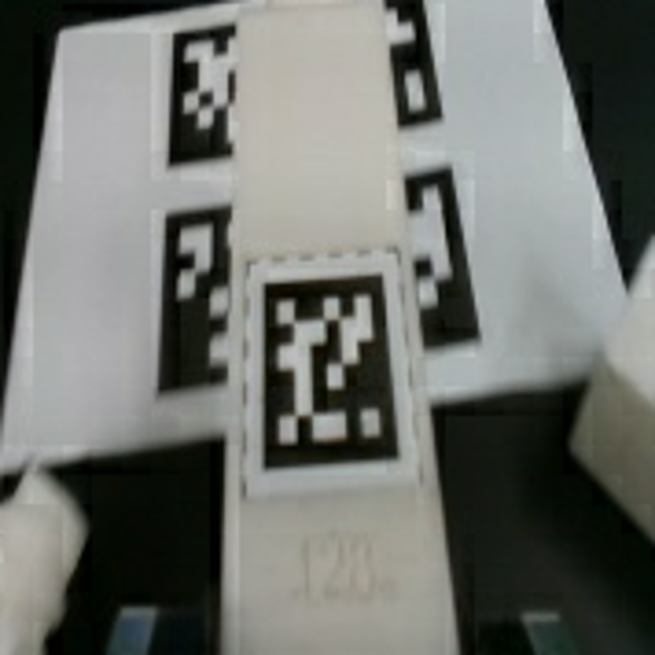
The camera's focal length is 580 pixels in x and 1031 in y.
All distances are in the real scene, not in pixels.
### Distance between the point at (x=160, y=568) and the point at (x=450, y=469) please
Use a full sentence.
The distance of the point at (x=160, y=568) from the point at (x=450, y=469) is about 9.0 centimetres.

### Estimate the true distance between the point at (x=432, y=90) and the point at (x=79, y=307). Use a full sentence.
The straight-line distance between the point at (x=432, y=90) and the point at (x=79, y=307) is 14.3 centimetres.

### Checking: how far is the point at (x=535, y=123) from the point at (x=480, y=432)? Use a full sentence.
In the real scene, the point at (x=535, y=123) and the point at (x=480, y=432) are separated by 8.2 centimetres, point to point.

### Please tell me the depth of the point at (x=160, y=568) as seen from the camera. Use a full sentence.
The distance between the lens and the point at (x=160, y=568) is 17.2 centimetres.

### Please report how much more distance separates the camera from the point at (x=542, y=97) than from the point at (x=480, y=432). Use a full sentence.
The point at (x=542, y=97) sits deeper in the scene than the point at (x=480, y=432), by 4.7 centimetres.

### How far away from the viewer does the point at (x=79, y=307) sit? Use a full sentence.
The z-distance from the camera to the point at (x=79, y=307) is 20.6 centimetres.

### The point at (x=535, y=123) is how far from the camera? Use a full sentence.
The distance from the camera to the point at (x=535, y=123) is 22.6 centimetres.

